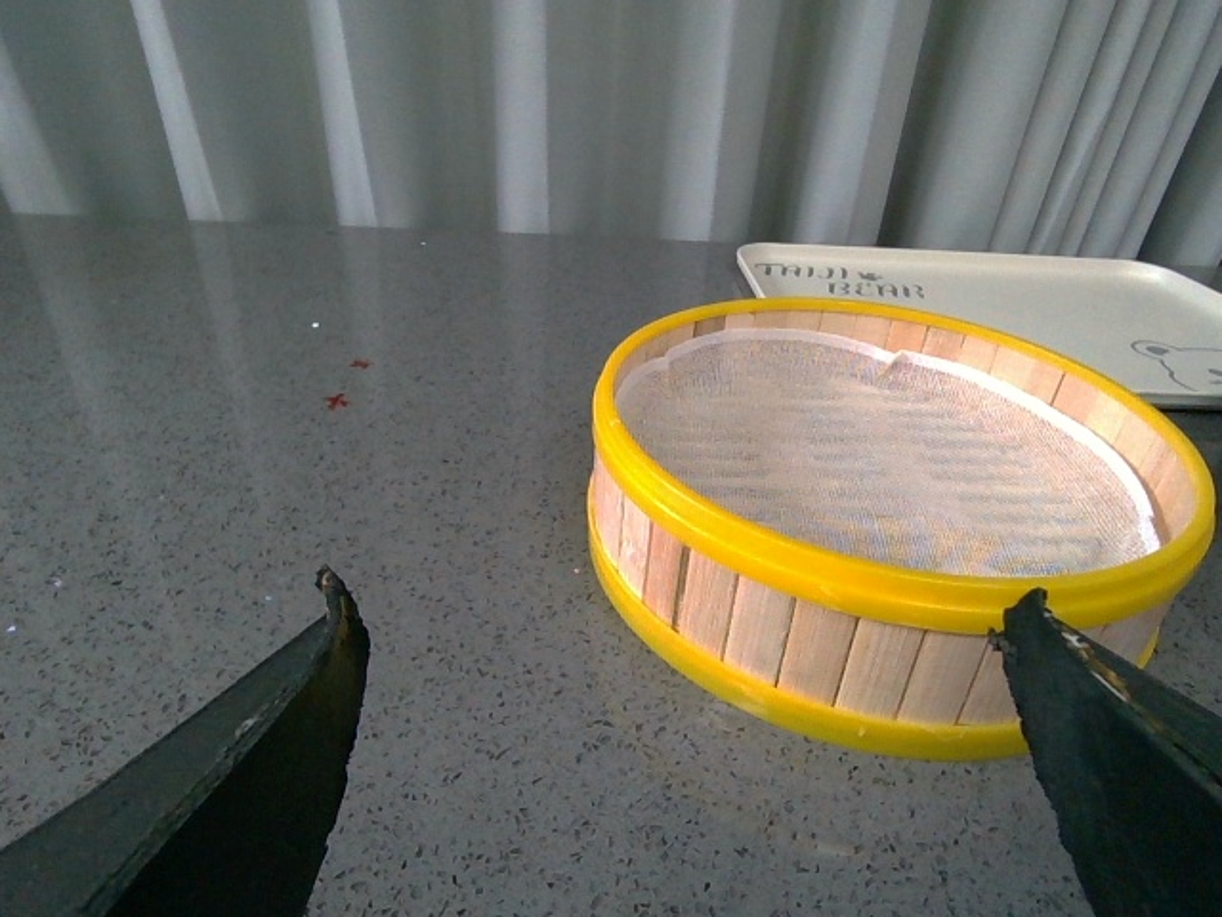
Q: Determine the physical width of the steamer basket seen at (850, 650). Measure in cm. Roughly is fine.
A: Just about 18 cm.
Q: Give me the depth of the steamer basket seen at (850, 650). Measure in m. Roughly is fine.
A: It's about 0.21 m away.
